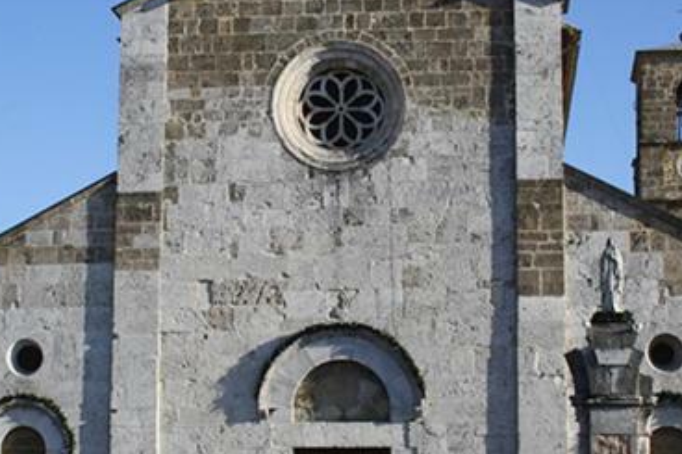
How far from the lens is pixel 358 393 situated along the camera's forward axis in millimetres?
25614

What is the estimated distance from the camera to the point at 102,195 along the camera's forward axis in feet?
86.9

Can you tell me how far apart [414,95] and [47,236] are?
6.32 m

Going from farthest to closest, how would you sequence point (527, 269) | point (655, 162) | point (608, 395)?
1. point (655, 162)
2. point (527, 269)
3. point (608, 395)

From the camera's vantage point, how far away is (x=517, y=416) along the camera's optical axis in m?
24.9

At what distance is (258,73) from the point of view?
26.5 m

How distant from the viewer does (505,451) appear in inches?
981

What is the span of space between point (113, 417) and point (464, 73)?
7.73 meters

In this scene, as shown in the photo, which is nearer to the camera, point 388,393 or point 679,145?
point 388,393

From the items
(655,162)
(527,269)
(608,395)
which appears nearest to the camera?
(608,395)

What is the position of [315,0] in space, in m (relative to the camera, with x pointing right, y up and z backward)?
(-0.40, 3.65, -26.56)

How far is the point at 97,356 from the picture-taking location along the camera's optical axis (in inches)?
1025

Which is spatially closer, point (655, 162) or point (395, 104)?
point (395, 104)

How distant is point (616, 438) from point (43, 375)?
31.5 feet

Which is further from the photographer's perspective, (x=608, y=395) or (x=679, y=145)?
(x=679, y=145)

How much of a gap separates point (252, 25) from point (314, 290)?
445 cm

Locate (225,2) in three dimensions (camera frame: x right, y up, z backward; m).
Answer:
(-1.88, 3.65, -26.75)

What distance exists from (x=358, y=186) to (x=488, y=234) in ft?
7.20

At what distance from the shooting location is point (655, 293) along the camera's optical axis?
25.0m

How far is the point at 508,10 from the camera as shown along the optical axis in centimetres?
2610

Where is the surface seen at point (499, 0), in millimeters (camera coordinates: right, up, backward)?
(2521, 3598, -26180)

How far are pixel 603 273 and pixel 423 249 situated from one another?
4.45m

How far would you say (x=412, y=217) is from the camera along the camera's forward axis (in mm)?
25754
